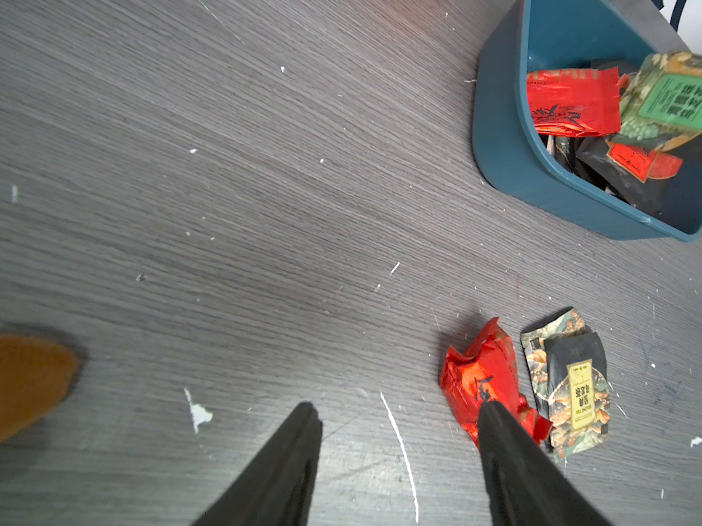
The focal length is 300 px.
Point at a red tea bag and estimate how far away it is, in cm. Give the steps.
Position in the image: (478, 378)
Endpoints: (453, 411), (518, 380)
Size in pixels = √((518 - 453)² + (411 - 380)²) = 72 px
Actual size ≈ 4.7 cm
Distance = focal length × actual size / size in pixels = 300 × 4.7 / 72 = 19.6 cm
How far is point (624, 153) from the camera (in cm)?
23.3
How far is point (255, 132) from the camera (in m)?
0.172
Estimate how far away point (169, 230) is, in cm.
14.8
